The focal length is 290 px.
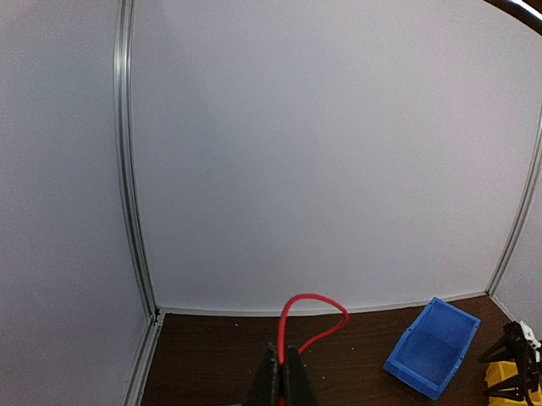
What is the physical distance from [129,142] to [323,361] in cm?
67.4

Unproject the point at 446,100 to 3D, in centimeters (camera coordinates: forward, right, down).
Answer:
(59.6, 42.4, -28.1)

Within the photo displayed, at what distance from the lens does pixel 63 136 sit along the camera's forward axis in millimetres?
349

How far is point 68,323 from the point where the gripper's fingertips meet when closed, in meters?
0.440

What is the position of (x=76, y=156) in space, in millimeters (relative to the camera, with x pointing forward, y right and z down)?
(393, -340, -94)

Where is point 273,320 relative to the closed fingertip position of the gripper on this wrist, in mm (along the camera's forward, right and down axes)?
(646, -13, 245)

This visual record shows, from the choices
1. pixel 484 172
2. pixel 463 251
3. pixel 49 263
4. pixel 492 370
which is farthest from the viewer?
pixel 463 251

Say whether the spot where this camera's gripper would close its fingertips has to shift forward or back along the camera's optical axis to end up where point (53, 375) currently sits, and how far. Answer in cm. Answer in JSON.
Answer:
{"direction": "forward", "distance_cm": 18.7}

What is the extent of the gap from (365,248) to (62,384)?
0.734 meters

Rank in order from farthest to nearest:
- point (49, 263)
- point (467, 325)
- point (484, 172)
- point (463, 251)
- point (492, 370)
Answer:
point (463, 251), point (484, 172), point (467, 325), point (492, 370), point (49, 263)

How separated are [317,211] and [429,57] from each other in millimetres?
476

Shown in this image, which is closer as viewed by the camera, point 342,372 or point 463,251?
point 342,372

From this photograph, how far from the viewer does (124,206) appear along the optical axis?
1.971 ft

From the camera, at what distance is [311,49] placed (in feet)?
1.748

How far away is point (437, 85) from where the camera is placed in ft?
1.898

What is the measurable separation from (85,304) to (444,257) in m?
0.941

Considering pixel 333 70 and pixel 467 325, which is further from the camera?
pixel 467 325

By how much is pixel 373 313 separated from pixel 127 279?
681mm

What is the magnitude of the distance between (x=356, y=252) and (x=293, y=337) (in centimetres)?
27.8

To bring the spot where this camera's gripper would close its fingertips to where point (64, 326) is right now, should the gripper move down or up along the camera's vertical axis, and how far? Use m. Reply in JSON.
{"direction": "down", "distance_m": 0.127}

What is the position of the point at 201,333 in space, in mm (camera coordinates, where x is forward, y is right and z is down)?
(672, -196, 314)

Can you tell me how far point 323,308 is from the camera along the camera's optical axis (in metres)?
0.794

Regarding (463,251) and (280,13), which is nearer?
(280,13)

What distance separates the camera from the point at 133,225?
2.051 ft

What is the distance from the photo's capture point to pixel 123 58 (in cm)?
48.2

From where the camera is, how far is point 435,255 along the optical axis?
0.776 meters

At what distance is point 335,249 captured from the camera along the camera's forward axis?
72.8 cm
